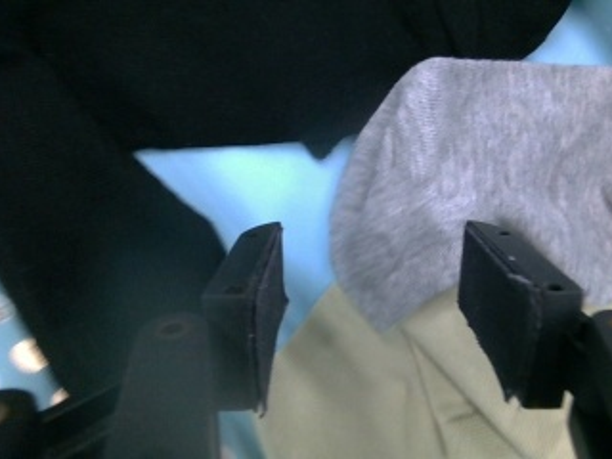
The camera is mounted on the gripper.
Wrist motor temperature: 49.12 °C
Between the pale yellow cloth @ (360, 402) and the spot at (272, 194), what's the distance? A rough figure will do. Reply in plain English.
Straight-line distance, the pale yellow cloth @ (360, 402) to the spot at (272, 194): 82 millimetres.
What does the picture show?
A gripper's two black jaws are held above black, grey and pale yellow-beige fabric lying on a light blue surface.
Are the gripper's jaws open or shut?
open
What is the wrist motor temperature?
49.12 °C
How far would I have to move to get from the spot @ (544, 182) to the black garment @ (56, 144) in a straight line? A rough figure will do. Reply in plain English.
As the crow flies, the spot @ (544, 182) to the black garment @ (56, 144) is 155 millimetres.
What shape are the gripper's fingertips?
blocky, roughly rectangular
